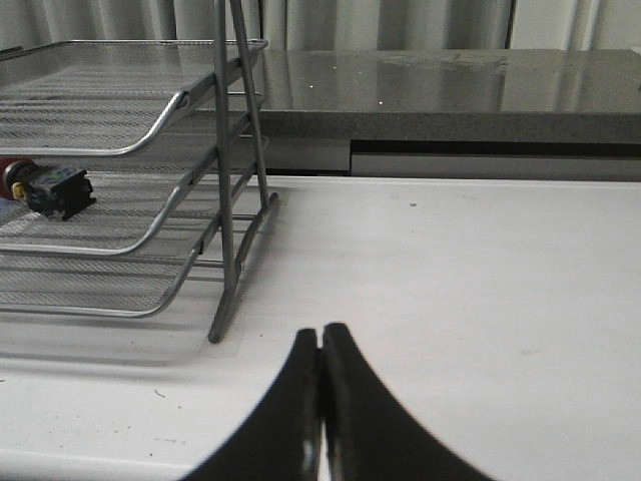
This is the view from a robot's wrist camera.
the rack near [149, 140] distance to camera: 31.6 cm
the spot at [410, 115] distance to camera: 63.8 cm
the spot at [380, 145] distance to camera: 68.3 cm
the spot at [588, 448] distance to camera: 29.9 cm
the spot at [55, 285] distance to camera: 45.5 cm
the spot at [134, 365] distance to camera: 37.0 cm
